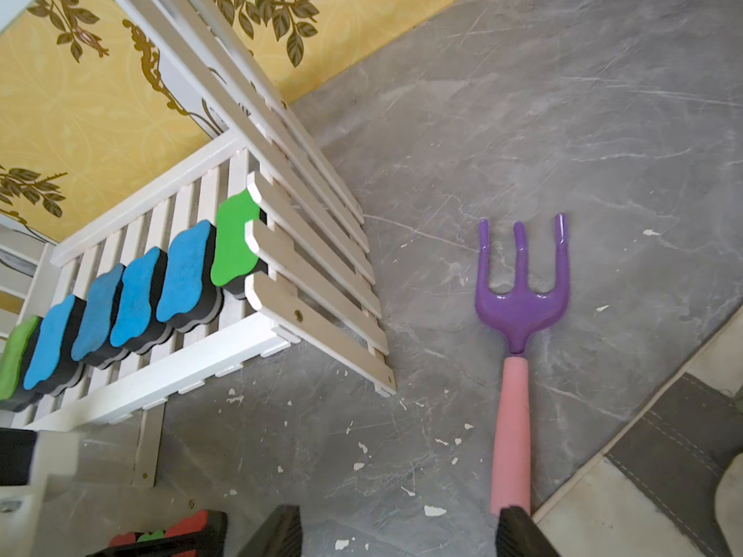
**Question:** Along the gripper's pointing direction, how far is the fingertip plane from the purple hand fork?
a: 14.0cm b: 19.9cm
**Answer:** b

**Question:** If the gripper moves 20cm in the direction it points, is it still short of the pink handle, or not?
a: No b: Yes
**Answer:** a

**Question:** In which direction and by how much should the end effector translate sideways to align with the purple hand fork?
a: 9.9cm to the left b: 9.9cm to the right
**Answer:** b

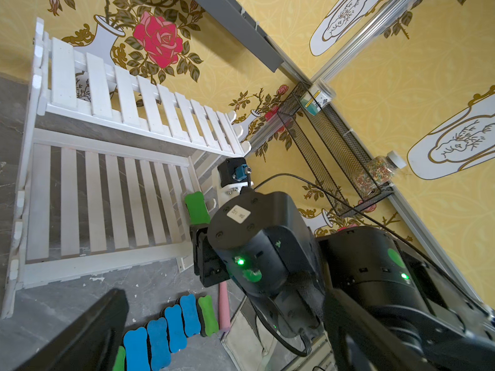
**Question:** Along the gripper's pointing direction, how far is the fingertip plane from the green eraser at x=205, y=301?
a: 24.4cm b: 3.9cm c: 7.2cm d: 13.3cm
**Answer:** a

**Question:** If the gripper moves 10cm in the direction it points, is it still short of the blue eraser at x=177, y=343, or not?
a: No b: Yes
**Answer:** b

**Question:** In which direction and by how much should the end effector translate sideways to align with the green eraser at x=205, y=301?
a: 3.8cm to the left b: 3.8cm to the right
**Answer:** a

